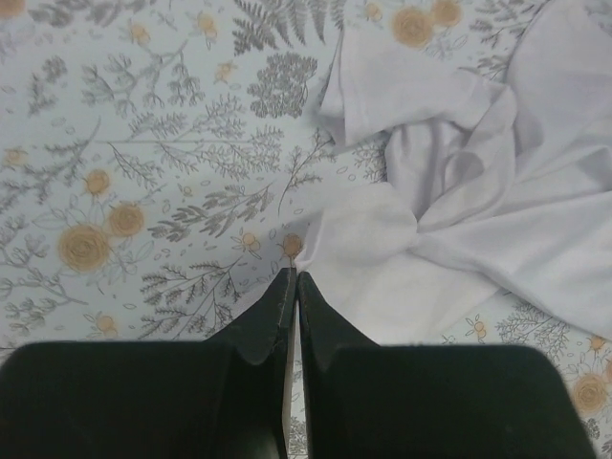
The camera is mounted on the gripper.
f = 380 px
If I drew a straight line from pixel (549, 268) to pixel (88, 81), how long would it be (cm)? 46.4 centimeters
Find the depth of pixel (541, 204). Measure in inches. 14.8 inches
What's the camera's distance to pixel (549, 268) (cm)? 37.4 centimeters
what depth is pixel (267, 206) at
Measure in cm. 33.4 centimeters
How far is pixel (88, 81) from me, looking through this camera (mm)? 311 millimeters
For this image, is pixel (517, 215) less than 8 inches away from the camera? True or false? false
